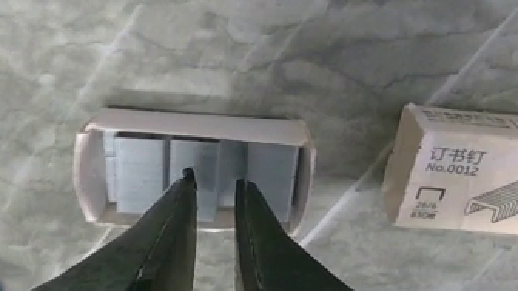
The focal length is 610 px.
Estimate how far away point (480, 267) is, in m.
0.189
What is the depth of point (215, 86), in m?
0.158
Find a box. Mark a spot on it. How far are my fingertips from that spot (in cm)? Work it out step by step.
Where the fingertips would meet: pixel (212, 191), depth ≈ 14.9 cm
Box: pixel (498, 173), depth ≈ 15.0 cm
Ahead = object depth − fingertip depth = 15.0 − 14.9 = 0.1 cm
Right of the fingertips ≈ 7.1 cm
Down from the fingertips ≈ -0.4 cm
Distance = √(ahead² + right² + down²) = √(0.1² + 7.1² + (-0.4)²) = 7.1 cm
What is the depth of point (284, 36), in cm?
15.0
